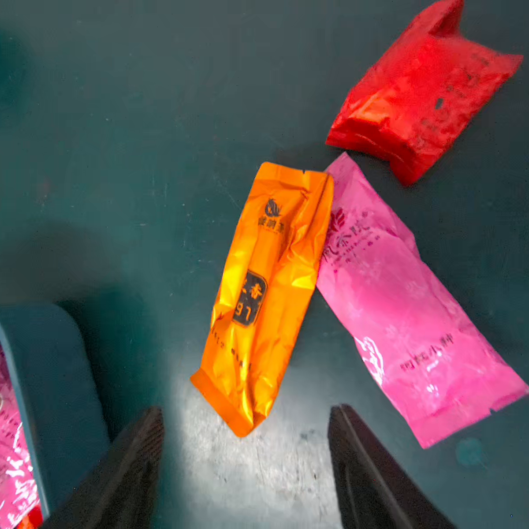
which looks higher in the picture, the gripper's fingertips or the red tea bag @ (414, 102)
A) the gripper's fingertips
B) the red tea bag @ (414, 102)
B) the red tea bag @ (414, 102)
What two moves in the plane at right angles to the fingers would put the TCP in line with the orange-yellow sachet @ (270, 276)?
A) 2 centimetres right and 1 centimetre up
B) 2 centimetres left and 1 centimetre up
A) 2 centimetres right and 1 centimetre up
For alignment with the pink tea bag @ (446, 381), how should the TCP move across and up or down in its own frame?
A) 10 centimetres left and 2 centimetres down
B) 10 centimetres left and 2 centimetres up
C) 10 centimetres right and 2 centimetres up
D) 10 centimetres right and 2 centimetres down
D) 10 centimetres right and 2 centimetres down
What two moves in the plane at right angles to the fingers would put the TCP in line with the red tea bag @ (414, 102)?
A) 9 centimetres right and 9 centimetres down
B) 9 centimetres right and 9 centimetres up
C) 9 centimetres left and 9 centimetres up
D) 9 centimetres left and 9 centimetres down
B) 9 centimetres right and 9 centimetres up
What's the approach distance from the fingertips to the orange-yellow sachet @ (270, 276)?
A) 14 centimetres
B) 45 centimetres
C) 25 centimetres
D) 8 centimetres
D) 8 centimetres
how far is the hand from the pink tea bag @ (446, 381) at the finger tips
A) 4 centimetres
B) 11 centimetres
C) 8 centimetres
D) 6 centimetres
B) 11 centimetres
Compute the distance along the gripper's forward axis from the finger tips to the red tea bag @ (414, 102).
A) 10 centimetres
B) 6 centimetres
A) 10 centimetres
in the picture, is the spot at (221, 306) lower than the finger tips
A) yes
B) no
B) no
